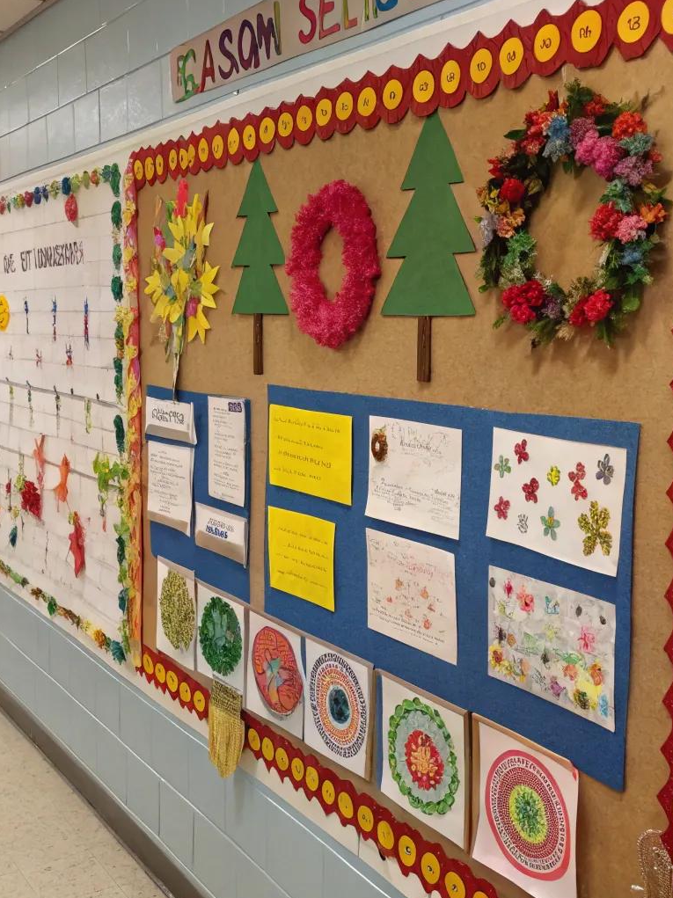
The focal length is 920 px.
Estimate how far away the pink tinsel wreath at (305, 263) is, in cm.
172.5
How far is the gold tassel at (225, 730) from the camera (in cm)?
219.7
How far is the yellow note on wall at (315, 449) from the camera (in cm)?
185.3
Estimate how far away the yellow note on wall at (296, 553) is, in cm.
190.4
